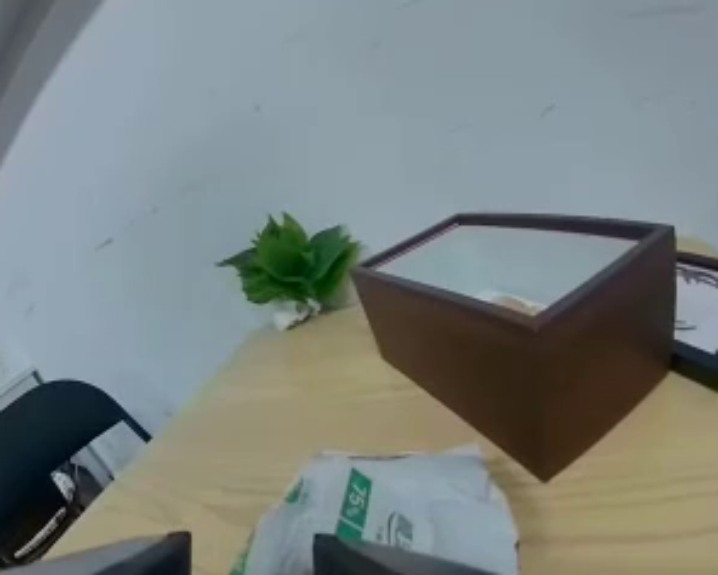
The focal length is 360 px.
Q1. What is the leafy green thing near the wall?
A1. A plant

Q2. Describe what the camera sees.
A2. A light wooden table stands against a pale, scuffed wall. On it are a brown box, a leafy green plant, a white and green plastic pack and part of a black-framed item at the right. A black chair is at the lower left, and the dark tips of a gripper show along the bottom edge.

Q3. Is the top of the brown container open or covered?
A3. It looks covered by a clear or reflective panel set in a brown frame.

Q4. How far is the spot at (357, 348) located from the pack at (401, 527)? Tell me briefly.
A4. I get 0.27 meters.

